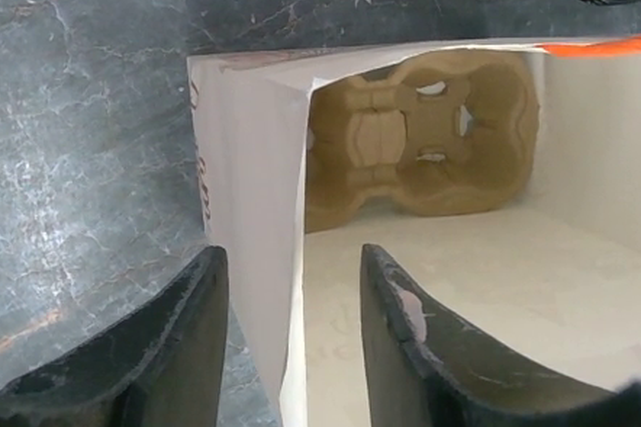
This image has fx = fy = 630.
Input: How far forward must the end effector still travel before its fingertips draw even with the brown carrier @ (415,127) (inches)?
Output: 8.0 in.
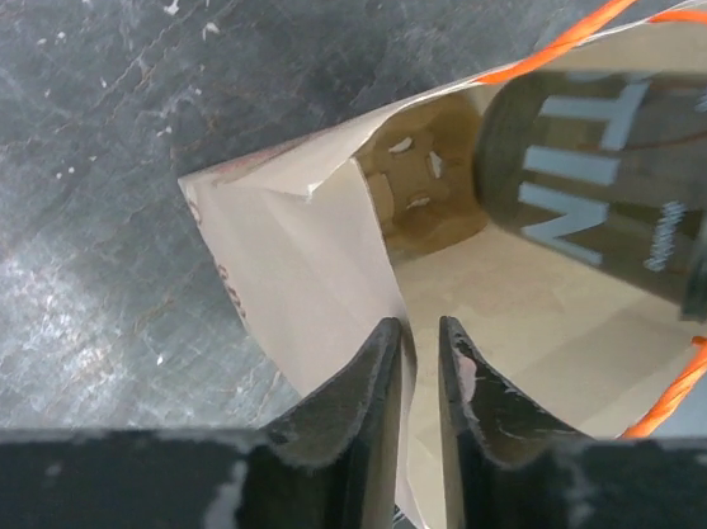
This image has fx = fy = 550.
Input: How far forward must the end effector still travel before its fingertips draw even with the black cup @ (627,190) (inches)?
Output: 1.8 in.
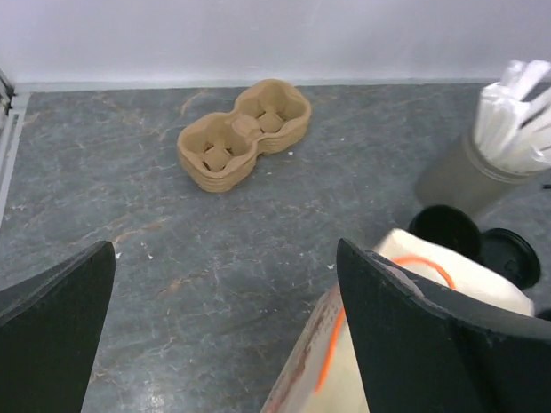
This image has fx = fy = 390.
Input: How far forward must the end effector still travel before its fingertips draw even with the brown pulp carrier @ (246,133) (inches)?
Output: 14.1 in.
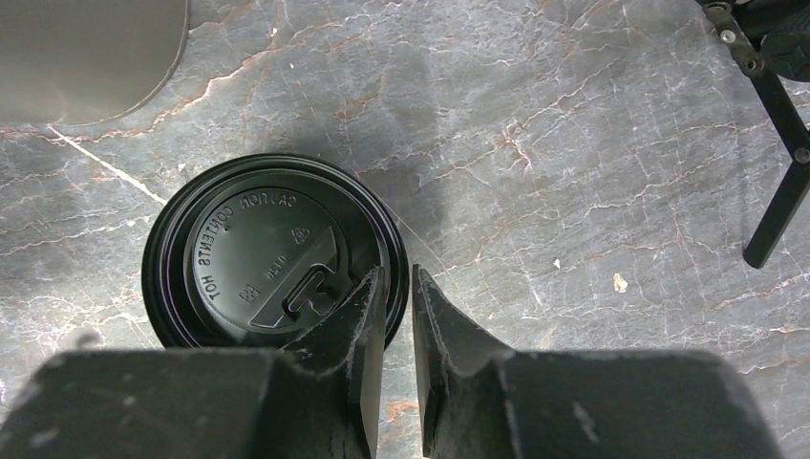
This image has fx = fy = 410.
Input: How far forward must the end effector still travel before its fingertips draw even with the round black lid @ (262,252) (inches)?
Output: 0.4 in.
